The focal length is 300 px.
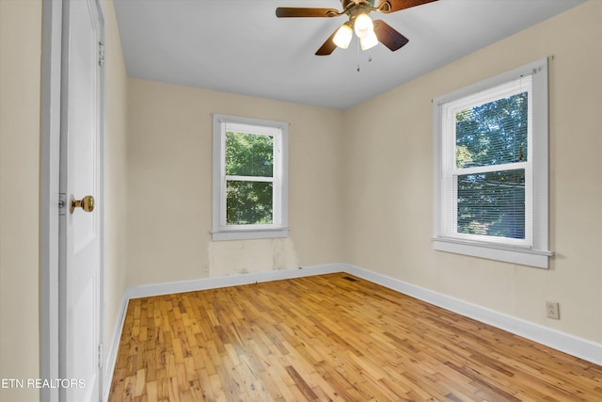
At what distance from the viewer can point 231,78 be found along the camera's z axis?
3.57 meters

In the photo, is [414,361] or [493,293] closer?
[414,361]

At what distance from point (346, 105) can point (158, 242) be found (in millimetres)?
3278

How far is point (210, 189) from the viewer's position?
13.0 feet

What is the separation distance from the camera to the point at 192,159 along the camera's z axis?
3857 millimetres

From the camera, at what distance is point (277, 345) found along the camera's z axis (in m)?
2.40

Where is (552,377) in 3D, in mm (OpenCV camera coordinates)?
(1630, 1145, 1965)

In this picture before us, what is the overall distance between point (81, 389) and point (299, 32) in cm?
274

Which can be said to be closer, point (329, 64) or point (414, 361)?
point (414, 361)

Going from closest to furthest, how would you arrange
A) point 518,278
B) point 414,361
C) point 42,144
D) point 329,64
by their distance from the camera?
point 42,144, point 414,361, point 518,278, point 329,64

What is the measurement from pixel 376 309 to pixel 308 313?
73 centimetres

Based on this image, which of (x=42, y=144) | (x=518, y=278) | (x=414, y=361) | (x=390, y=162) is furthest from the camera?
(x=390, y=162)

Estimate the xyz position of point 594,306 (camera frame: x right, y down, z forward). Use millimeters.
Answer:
(2112, 757, 2180)

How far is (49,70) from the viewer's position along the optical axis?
0.80 meters

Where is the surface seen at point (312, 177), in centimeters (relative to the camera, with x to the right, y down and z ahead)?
(18, -36, 467)

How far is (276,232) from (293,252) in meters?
0.44

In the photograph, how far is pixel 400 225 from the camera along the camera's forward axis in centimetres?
381

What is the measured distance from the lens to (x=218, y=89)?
3945 mm

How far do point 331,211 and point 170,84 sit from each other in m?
2.85

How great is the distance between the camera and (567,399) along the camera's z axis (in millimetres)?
1758

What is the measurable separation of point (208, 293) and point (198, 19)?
2.90m

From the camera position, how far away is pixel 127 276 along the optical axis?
137 inches
